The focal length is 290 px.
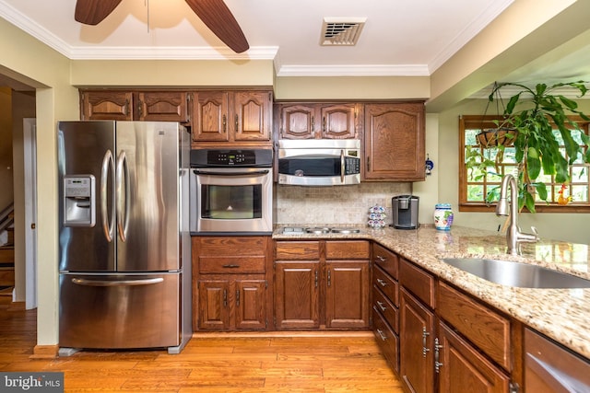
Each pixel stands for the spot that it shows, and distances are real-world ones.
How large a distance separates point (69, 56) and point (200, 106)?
112 cm

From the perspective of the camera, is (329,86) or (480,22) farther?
(329,86)

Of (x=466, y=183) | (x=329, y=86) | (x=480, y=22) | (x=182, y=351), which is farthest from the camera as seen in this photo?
(x=466, y=183)

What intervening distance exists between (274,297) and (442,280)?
5.23ft

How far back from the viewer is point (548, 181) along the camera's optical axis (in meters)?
3.51

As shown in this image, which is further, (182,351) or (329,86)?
(329,86)

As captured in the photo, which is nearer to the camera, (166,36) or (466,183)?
(166,36)

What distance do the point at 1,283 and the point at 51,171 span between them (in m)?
2.59

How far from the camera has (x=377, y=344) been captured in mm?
2428

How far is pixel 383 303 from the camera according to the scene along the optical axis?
86.0 inches

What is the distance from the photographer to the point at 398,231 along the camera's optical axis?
2.78m

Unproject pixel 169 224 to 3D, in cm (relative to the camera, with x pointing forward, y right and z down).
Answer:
(228, -98, 21)

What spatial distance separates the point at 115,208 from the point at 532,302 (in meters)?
2.48

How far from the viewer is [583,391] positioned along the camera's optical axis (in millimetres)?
691

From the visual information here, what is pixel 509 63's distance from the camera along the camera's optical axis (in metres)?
1.97

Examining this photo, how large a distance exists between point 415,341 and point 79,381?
7.21ft

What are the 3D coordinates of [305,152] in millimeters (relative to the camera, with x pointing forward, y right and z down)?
(2818, 102, -425)

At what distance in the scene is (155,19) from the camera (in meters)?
2.04

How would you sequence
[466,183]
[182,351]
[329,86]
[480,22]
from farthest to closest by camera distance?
[466,183] > [329,86] > [182,351] > [480,22]

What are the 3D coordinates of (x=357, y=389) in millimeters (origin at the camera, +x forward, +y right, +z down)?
(1897, 403, 1252)

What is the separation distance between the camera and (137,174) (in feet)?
7.38

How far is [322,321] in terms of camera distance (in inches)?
102

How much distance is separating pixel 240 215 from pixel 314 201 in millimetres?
961
